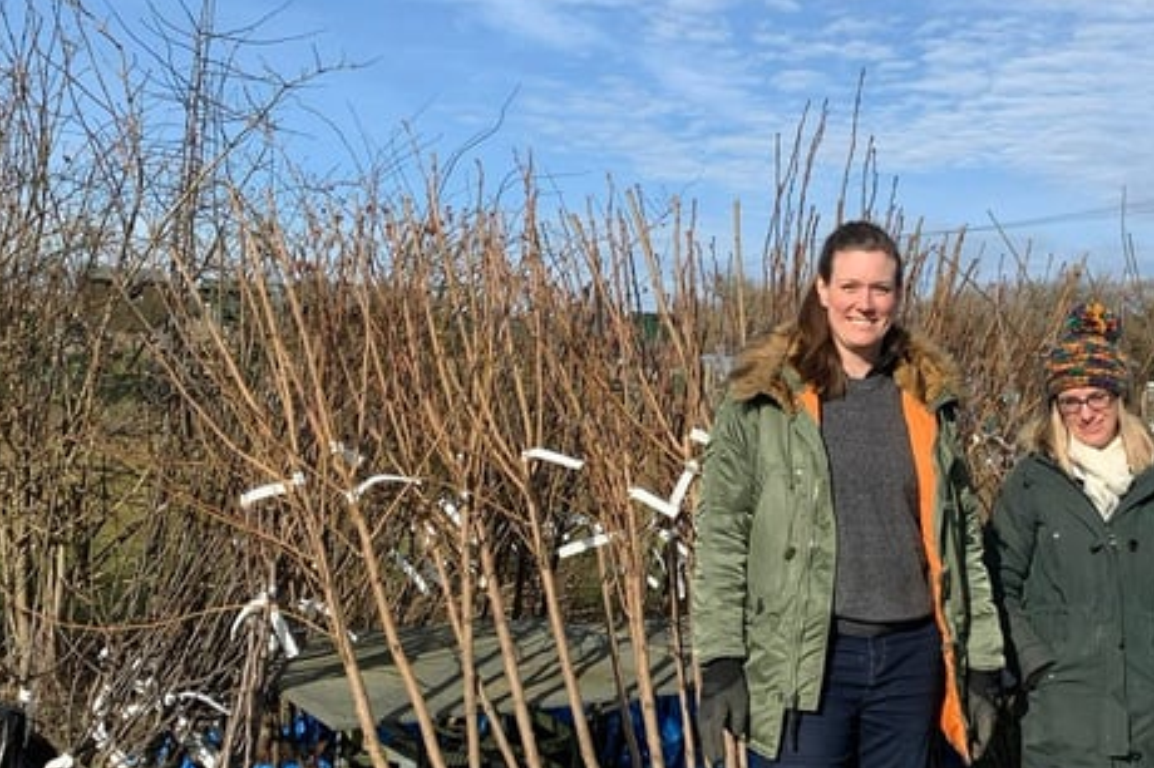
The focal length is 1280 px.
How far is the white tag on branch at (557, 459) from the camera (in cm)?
345.3
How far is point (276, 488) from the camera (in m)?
3.31
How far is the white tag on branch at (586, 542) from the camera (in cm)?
359.8
